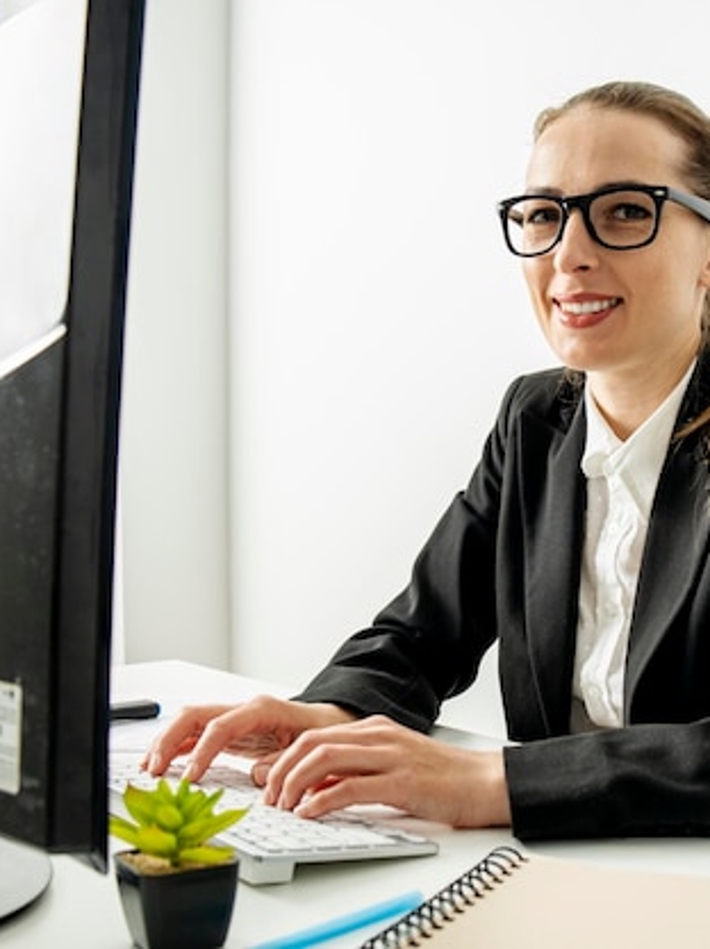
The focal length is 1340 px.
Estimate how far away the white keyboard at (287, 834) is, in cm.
85.9
